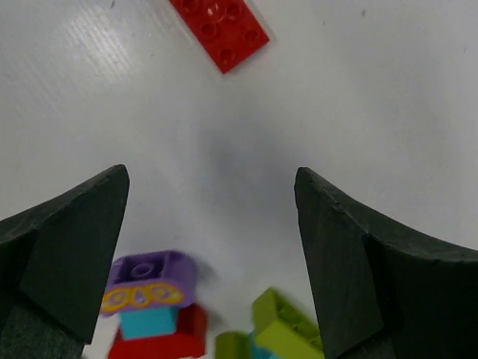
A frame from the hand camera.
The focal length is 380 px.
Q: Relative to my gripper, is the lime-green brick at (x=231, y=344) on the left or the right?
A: Right, I think.
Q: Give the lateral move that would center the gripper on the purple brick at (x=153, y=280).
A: 1.4 inches to the left, more or less.
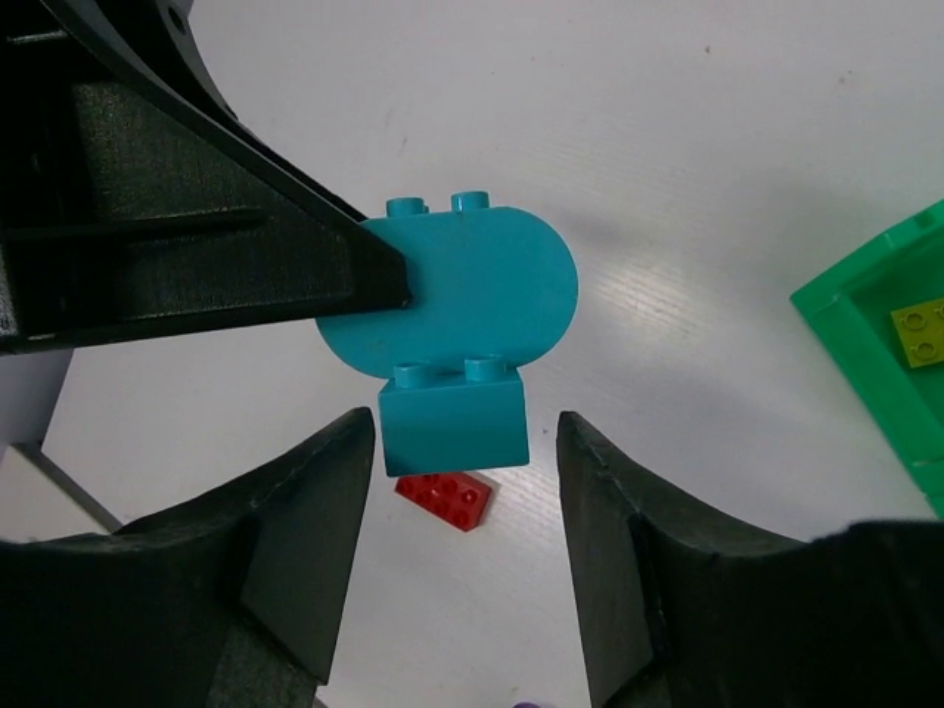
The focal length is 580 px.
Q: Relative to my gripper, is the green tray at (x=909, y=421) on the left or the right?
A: Right, I think.
